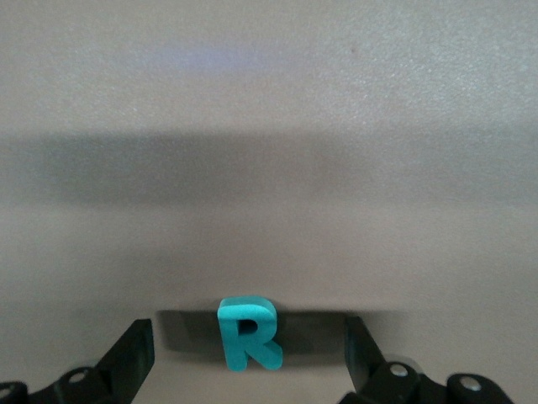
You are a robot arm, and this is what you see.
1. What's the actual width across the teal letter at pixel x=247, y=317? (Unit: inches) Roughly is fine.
Roughly 1in.
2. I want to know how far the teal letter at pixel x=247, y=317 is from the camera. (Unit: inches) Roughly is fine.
Roughly 5in.
